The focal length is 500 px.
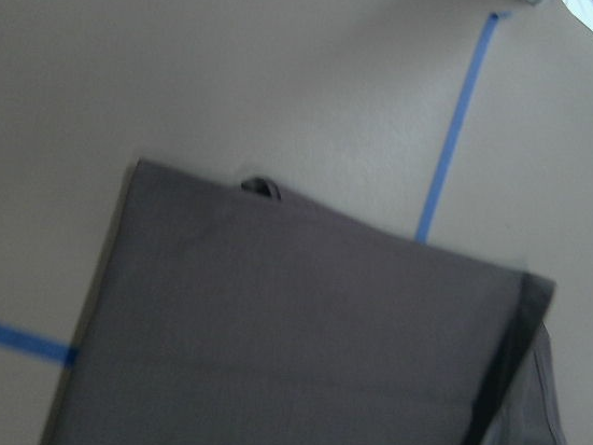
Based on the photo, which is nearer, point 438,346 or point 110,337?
point 110,337

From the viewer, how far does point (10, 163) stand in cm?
25.4

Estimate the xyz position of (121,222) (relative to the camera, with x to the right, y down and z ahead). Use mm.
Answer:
(-93, 0, 271)

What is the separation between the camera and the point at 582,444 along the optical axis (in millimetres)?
398

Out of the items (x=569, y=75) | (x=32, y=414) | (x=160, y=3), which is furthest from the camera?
(x=569, y=75)

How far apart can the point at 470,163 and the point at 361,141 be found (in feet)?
0.32

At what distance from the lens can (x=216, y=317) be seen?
287 mm

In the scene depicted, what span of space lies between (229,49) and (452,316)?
23.6 cm

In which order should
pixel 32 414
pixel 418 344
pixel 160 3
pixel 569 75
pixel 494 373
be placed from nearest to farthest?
pixel 32 414, pixel 160 3, pixel 418 344, pixel 494 373, pixel 569 75

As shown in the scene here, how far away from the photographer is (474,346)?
14.24 inches

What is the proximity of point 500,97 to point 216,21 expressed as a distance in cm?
23.2

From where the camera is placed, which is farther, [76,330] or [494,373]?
[494,373]

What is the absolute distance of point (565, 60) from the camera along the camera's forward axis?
0.43 metres

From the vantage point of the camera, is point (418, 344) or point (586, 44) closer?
point (418, 344)

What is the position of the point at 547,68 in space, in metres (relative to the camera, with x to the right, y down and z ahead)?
(0.216, -0.132, 0.422)

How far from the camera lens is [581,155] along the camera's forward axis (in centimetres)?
42.9

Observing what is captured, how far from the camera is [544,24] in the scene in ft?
1.39

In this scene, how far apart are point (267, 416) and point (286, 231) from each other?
109 mm

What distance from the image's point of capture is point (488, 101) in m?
0.39

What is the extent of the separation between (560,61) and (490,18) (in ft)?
0.28

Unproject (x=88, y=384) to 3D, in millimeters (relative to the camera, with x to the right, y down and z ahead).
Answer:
(-105, 82, 258)

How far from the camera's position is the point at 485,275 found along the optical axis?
0.37m

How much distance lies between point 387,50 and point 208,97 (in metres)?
0.14
